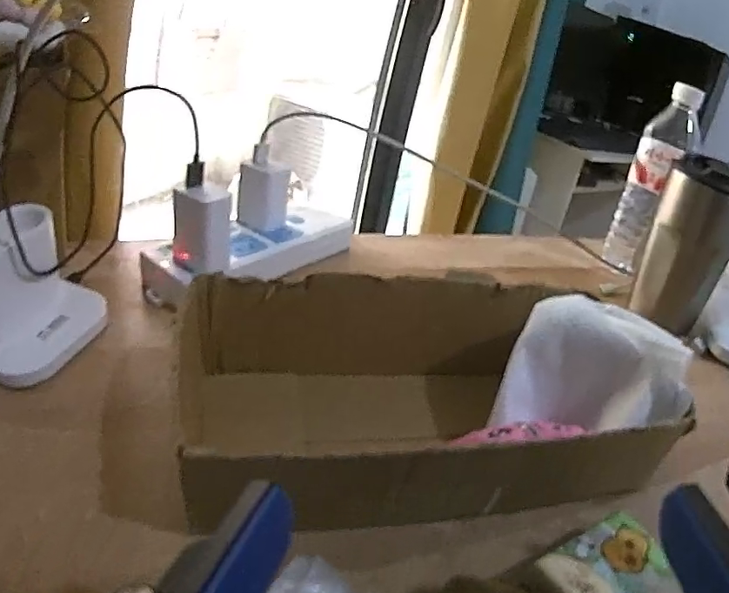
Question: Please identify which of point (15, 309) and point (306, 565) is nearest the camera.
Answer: Point (306, 565)

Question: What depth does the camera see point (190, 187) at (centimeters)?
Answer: 36 centimeters

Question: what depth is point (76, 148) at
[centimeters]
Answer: 45 centimeters

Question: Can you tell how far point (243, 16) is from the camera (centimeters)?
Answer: 154 centimeters

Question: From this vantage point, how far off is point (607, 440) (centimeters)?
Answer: 22 centimeters

